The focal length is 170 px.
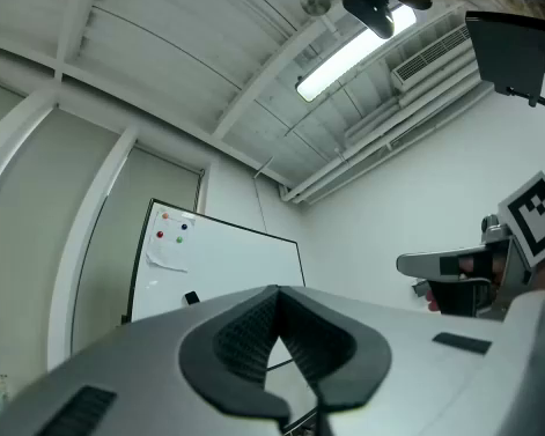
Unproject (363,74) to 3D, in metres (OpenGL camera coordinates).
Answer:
(0.908, 1.423, -1.282)

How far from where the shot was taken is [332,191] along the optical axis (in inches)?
96.53

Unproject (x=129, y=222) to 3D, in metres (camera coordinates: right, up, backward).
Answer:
(-1.060, -0.050, -1.092)

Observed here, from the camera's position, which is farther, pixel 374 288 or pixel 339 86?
pixel 374 288

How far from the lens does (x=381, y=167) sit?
2.01 metres

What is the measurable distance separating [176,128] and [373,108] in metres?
2.19

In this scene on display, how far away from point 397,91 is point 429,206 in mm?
1343

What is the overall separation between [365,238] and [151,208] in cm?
211.0

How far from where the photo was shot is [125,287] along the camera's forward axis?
2.972ft

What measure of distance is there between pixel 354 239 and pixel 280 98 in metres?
1.83

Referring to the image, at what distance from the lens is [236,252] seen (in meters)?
1.08

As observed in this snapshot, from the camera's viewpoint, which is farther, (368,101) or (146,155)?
(368,101)

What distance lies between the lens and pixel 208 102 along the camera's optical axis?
143.3 centimetres

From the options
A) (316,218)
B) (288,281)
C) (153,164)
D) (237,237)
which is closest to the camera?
(237,237)

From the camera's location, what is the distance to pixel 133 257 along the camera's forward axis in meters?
1.02

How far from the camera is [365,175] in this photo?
7.114ft

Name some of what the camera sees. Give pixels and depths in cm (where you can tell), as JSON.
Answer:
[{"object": "whiteboard", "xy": [222, 259], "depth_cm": 99.1}, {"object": "eraser", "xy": [191, 300]}]

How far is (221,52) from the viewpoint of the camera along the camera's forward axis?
1057 millimetres
